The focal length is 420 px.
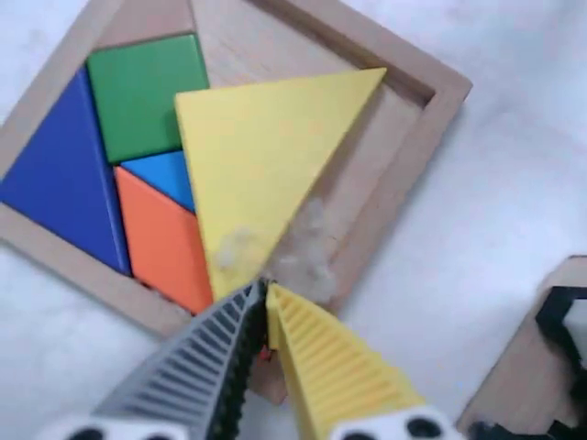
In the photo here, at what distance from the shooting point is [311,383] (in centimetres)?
9.0

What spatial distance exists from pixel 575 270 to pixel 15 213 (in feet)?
0.580

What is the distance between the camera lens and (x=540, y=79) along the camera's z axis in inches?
5.38

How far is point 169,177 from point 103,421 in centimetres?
7.4

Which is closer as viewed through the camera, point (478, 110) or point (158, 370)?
point (158, 370)

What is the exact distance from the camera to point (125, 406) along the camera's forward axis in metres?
0.081

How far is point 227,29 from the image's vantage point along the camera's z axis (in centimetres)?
13.6

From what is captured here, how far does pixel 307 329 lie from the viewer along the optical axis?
0.353ft

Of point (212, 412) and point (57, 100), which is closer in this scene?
point (212, 412)

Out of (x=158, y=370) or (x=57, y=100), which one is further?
(x=57, y=100)

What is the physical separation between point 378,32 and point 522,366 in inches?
4.55

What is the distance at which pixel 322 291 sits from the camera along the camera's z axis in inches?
4.99

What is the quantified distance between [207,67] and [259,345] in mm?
87

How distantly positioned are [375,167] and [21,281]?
114mm

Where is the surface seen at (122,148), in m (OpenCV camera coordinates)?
(-0.050, -0.021, 0.129)

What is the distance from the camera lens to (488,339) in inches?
5.31

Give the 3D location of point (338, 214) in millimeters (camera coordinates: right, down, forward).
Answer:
(18, 0, 132)

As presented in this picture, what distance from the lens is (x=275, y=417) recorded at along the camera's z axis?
130 millimetres

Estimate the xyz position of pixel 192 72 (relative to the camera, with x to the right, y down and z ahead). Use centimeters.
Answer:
(-2.9, -4.4, 13.1)

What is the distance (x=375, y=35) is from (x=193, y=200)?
78 millimetres

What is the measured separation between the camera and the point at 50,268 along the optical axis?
0.129m
